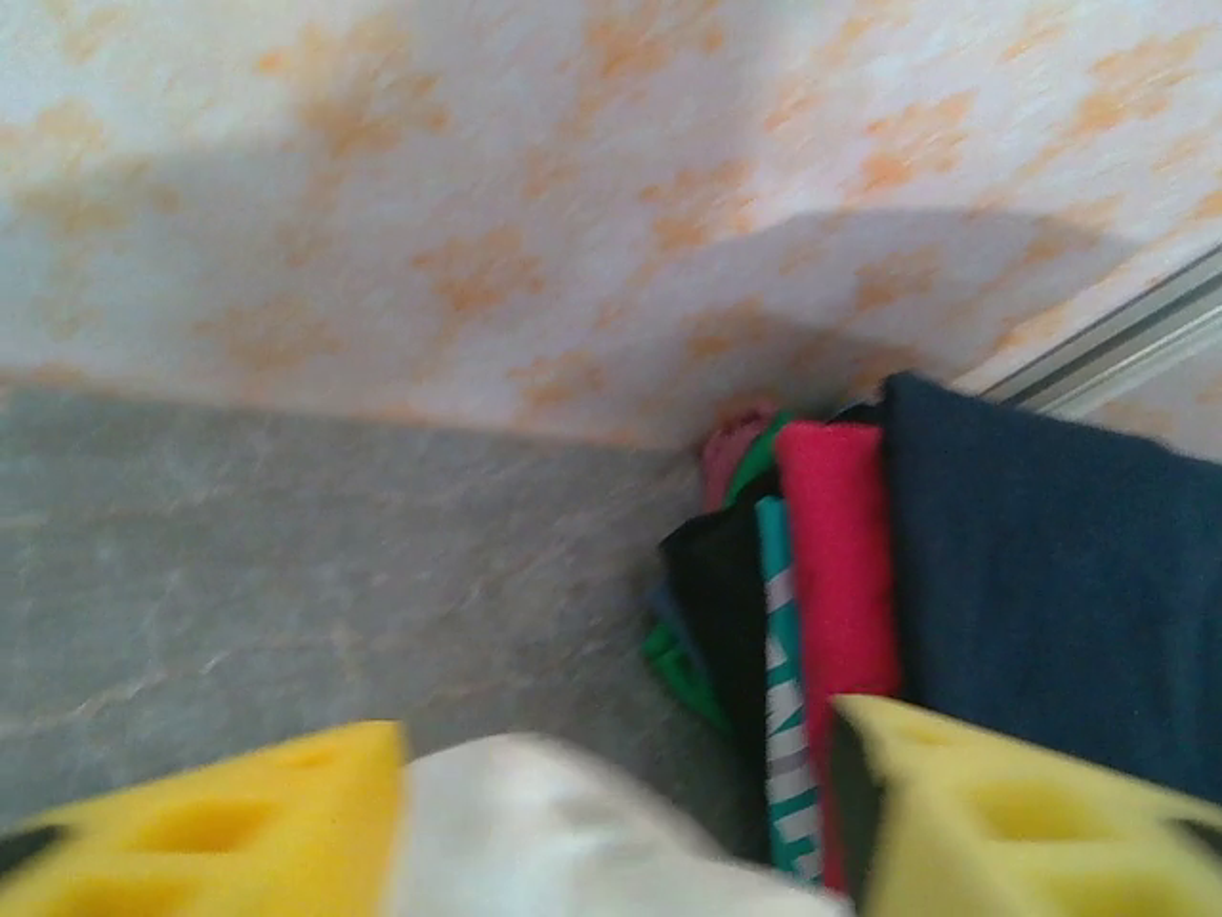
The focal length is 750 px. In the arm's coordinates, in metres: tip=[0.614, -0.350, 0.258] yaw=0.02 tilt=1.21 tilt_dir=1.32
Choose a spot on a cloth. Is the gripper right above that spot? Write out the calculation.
Cloth: at (1058, 545)
Where the gripper would land: below the image
Offset right in the image ≈ 0.229 m
Offset up in the image ≈ 0.122 m
Image right, in the arm's axes = (cos(yaw), sin(yaw)) = (cos(0.02), sin(0.02)) = (1.000, 0.020)
Image up, in the arm's axes = (-sin(yaw), cos(yaw)) = (-0.020, 1.000)
Move = offset right * image right + offset up * image up = 0.229 * (1.000, 0.020) + 0.122 * (-0.020, 1.000) = (0.227, 0.127) m
Goal = tip + move = (0.614, -0.350) + (0.227, 0.127) = (0.841, -0.223) m
Length of the move = sqrt(0.227^2 + 0.127^2) = 0.260 m
Lined up (within 0.02 m)? 0.260 >= 0.02, so no
